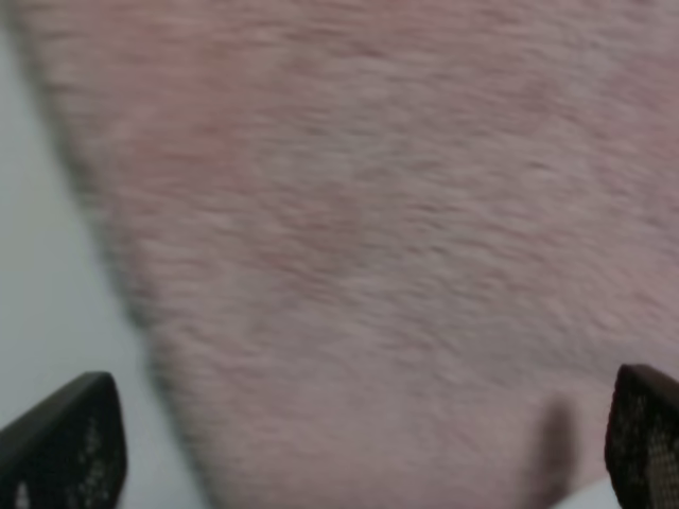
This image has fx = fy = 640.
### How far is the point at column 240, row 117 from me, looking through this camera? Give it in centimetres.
Close to 11.0 centimetres.

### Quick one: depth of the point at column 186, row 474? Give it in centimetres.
12.5 centimetres or so.

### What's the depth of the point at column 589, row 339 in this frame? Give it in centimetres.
Estimated at 13.9 centimetres.

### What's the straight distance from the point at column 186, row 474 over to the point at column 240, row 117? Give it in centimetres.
~6.9 centimetres

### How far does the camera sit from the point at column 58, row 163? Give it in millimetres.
That's 111 millimetres.

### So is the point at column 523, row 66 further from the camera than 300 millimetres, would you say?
no

